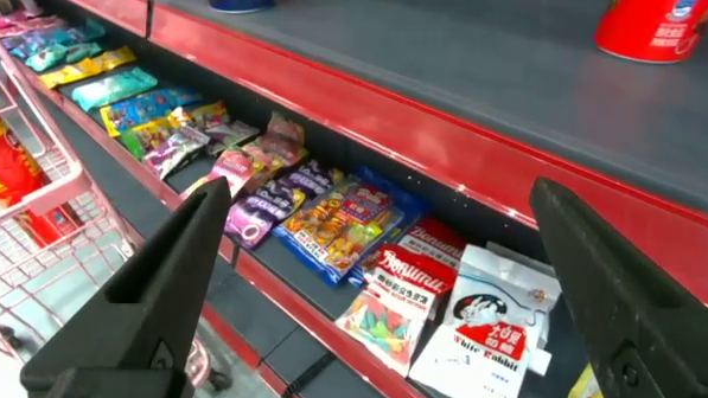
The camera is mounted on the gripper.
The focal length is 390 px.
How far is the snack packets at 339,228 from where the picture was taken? roughly 672 mm
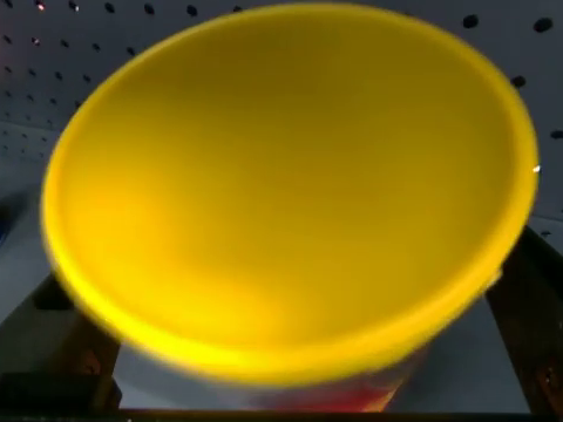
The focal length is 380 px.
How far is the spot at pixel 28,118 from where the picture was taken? roughly 332 mm
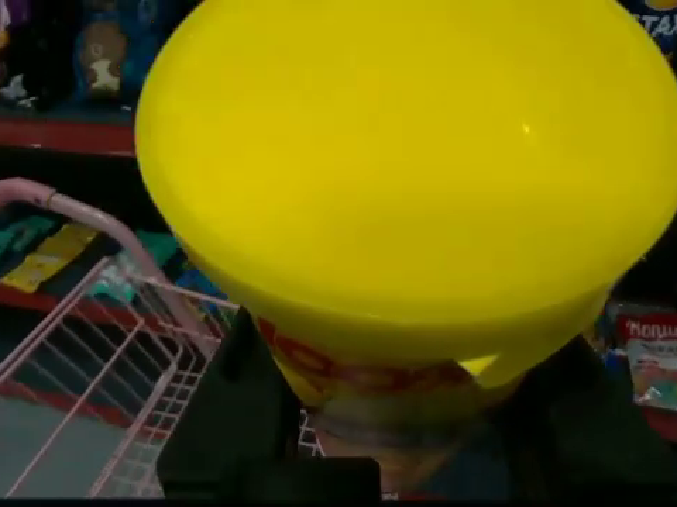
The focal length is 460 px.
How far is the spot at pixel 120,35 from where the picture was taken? roughly 663 mm
